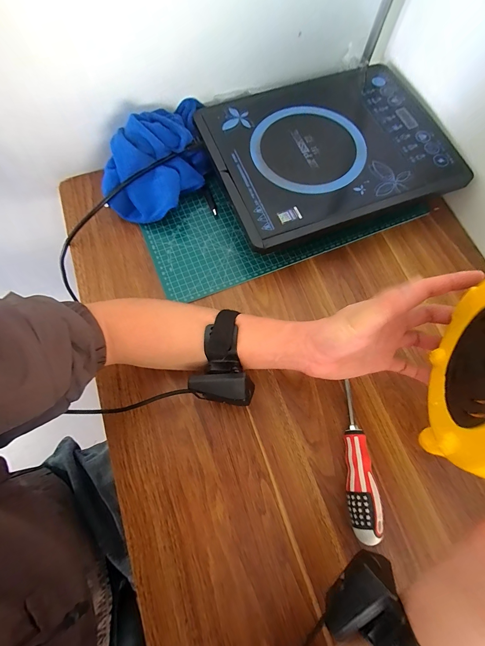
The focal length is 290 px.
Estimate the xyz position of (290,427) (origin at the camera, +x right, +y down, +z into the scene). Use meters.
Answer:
(0.061, 0.134, 0.346)

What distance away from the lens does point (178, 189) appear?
470mm

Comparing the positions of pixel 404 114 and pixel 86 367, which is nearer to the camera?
pixel 86 367

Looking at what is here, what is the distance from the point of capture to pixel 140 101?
473mm

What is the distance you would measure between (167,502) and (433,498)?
31.2cm

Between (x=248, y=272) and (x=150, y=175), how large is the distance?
20.8cm

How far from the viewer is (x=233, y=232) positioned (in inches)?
18.34

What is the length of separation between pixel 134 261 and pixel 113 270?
0.036 meters

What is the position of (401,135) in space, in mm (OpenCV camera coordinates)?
(245, -285, 451)

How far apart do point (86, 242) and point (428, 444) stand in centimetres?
53.9

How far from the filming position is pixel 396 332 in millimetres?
282

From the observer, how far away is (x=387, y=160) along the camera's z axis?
0.432 m

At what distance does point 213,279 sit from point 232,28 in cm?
33.7

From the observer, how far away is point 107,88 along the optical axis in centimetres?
43.0

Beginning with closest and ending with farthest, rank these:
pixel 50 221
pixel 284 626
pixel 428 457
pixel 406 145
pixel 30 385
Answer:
1. pixel 30 385
2. pixel 284 626
3. pixel 428 457
4. pixel 406 145
5. pixel 50 221

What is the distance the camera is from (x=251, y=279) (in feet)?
1.422

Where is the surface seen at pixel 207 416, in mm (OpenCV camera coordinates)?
(-44, 121, 356)

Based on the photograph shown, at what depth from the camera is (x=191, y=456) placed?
13.32 inches

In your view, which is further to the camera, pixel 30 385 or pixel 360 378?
pixel 360 378

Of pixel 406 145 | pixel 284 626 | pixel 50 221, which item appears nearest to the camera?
pixel 284 626

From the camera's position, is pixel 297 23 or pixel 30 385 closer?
pixel 30 385

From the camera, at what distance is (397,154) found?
0.435 meters

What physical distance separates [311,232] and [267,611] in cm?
44.3
